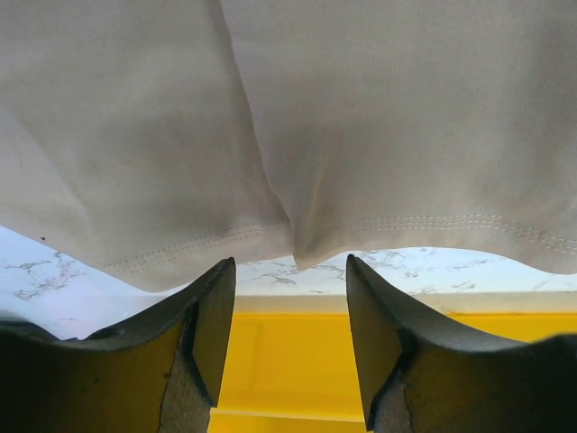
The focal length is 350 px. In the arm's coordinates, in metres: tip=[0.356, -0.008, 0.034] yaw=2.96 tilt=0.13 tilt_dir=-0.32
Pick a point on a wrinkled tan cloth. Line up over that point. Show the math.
Wrinkled tan cloth: at (181, 135)
Spot straight below the gripper: (295, 228)
Error right in the picture ≈ -0.043 m
Error up in the picture ≈ 0.046 m
Picture right, in the arm's axes = (cos(yaw), sin(yaw)) = (cos(2.96), sin(2.96)) = (-0.984, 0.181)
Picture up, in the arm's axes = (-sin(yaw), cos(yaw)) = (-0.181, -0.984)
Move = error right · picture right + error up · picture up = -0.043 · (-0.984, 0.181) + 0.046 · (-0.181, -0.984) = (0.034, -0.053) m
New position = tip + move = (0.356, -0.008) + (0.034, -0.053) = (0.390, -0.061) m
Distance to move = √(0.034² + (-0.053)²) = 0.063 m
Lined up to begin with (within 0.02 m)? 0.063 ≥ 0.02, so no
